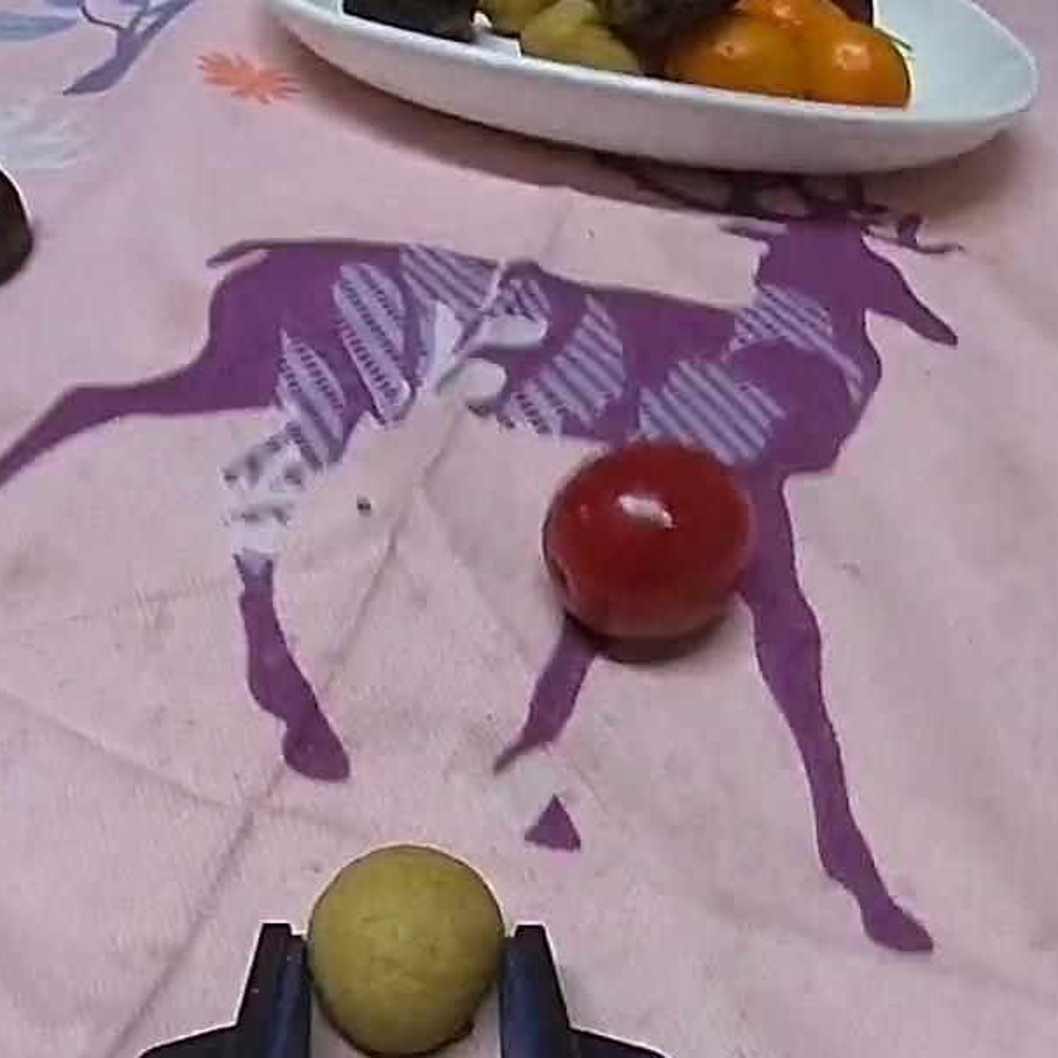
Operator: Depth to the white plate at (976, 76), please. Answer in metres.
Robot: From the lens, the white plate at (976, 76) is about 0.277m away.
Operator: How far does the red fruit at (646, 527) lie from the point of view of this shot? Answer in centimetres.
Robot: The depth of the red fruit at (646, 527) is 14.8cm.
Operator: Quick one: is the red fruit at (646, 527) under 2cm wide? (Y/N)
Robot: N
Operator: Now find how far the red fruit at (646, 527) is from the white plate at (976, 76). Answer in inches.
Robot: The white plate at (976, 76) and the red fruit at (646, 527) are 10.6in apart.
